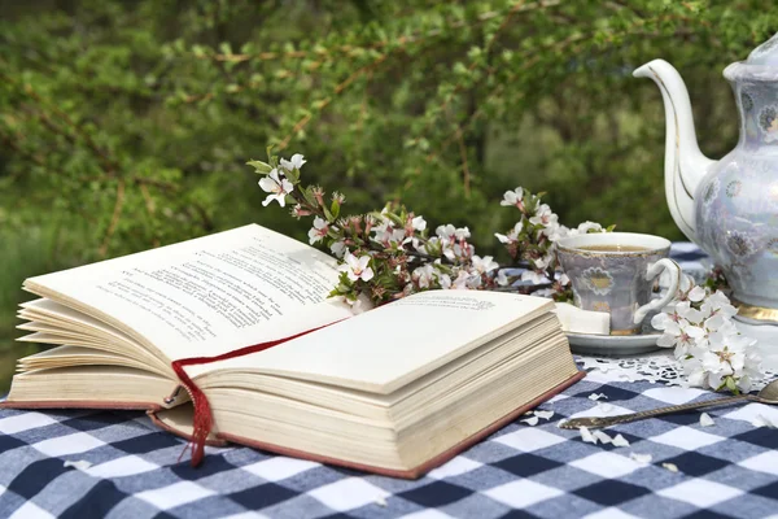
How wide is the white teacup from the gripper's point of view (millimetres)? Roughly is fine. Around 80 mm
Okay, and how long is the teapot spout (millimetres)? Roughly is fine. Around 126 mm
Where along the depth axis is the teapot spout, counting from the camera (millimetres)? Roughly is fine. Around 984 mm
